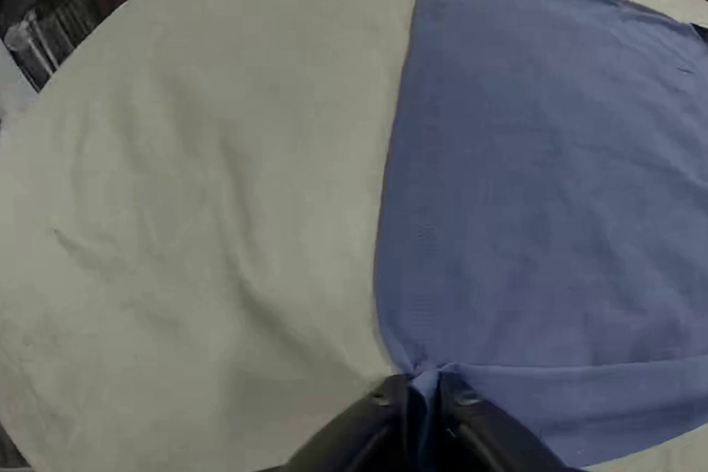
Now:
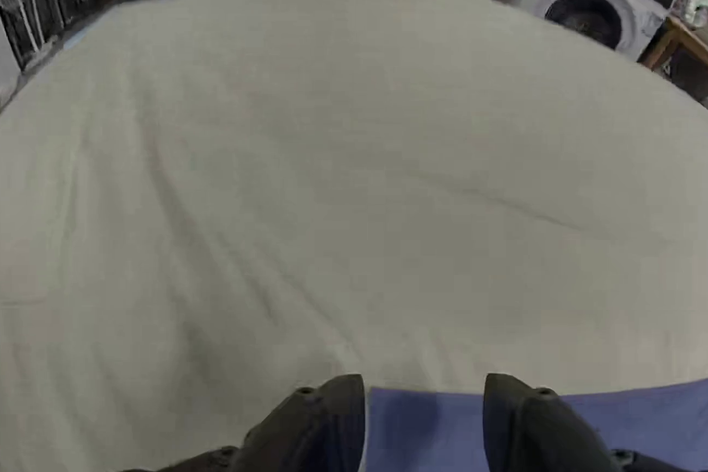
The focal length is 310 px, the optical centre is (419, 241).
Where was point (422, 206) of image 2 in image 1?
out of view
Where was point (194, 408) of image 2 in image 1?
[255, 45]
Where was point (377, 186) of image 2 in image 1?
out of view
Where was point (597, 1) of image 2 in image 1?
out of view
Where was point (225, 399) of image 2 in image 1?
[278, 35]
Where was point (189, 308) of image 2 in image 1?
[260, 19]
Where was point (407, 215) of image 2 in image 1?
out of view
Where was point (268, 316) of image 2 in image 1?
[311, 8]
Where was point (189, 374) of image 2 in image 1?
[255, 36]
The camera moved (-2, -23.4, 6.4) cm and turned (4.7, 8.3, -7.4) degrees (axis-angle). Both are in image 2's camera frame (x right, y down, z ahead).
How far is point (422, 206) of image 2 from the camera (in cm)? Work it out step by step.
Match in image 1: out of view, so can't triangulate
Depth by eye: about 19.9 cm
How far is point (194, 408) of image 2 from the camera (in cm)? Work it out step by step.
Match in image 1: (255, 45)
Lens distortion: too large to triangulate
Depth by eye: about 11.3 cm
